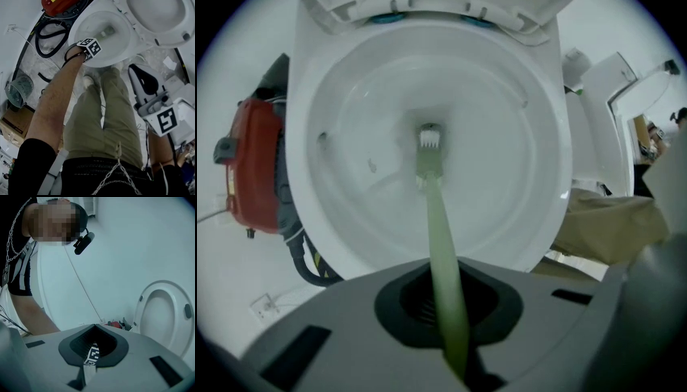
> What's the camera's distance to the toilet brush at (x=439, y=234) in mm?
100
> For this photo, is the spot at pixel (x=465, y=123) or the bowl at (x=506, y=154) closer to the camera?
bowl at (x=506, y=154)
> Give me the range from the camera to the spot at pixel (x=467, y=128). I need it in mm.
225
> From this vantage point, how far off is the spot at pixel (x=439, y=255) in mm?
89
